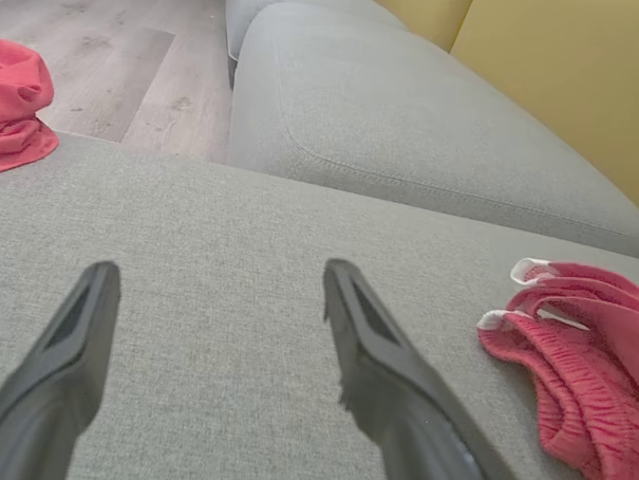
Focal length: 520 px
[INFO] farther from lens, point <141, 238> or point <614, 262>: point <614, 262>
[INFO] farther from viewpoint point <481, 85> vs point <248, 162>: point <481, 85>
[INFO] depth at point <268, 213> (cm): 38.2
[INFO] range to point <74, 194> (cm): 32.3
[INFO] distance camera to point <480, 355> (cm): 31.1
